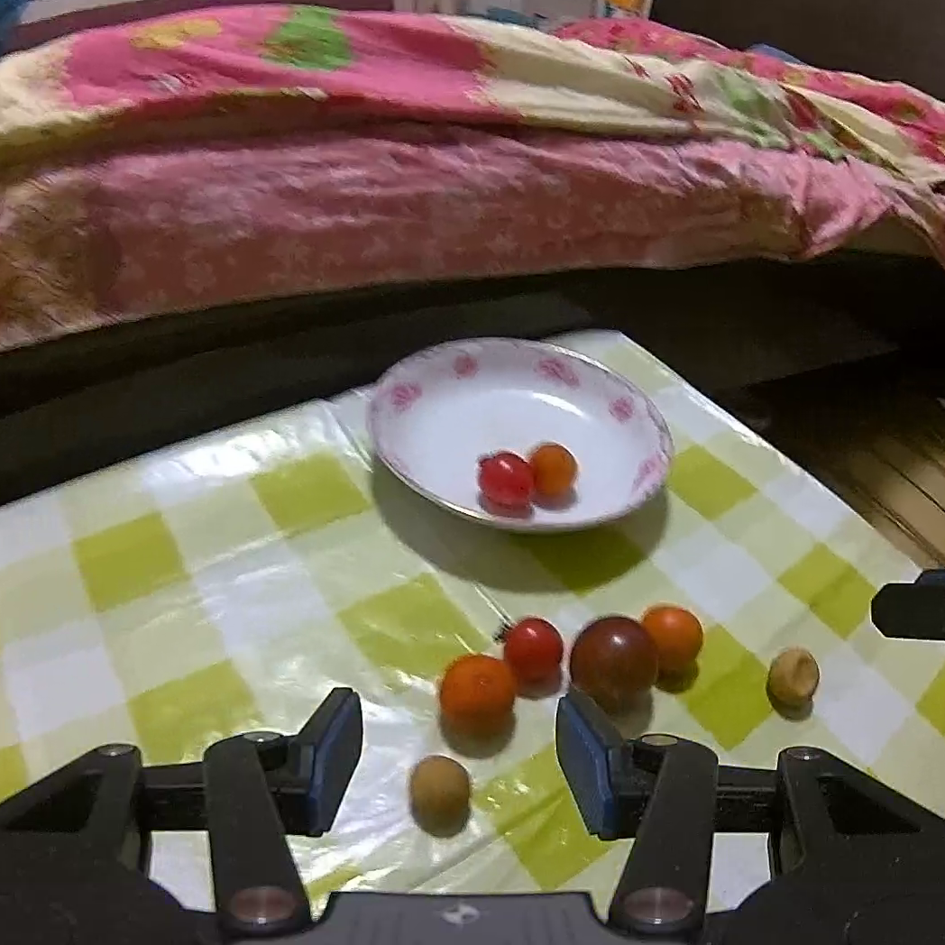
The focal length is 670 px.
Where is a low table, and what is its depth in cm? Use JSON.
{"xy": [94, 573], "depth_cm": 32.5}
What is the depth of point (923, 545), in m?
0.82
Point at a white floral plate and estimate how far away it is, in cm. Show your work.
Pixel: (599, 393)
Endpoints: (367, 412), (670, 458)
Apparent size = √((670 − 367)² + (458 − 412)²) = 306 px
True size ≈ 18.5 cm
Depth = focal length × true size / apparent size = 670 × 18.5 / 306 = 40.5 cm
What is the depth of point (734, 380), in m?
0.70
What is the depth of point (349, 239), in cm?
40.2
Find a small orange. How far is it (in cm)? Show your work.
Pixel: (554, 468)
Endpoints: (549, 443), (560, 498)
Apparent size = √((560 − 549)² + (498 − 443)²) = 56 px
True size ≈ 3.3 cm
Depth = focal length × true size / apparent size = 670 × 3.3 / 56 = 39.5 cm
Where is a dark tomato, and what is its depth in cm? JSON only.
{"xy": [614, 659], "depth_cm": 28.4}
